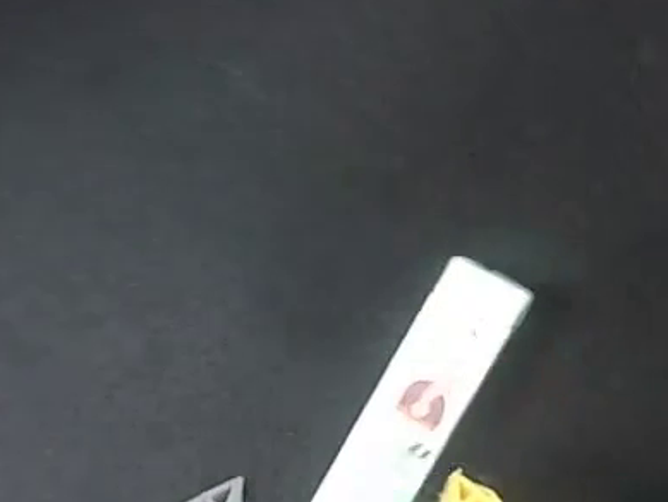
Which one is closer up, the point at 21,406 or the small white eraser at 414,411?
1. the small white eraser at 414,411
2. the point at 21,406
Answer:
1.
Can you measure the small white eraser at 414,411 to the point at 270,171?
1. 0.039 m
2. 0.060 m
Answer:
2.
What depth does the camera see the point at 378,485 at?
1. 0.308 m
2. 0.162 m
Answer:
2.
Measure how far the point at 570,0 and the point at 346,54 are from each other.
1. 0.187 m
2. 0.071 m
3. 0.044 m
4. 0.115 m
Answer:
3.
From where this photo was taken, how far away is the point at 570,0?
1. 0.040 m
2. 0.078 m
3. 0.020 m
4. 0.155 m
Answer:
4.
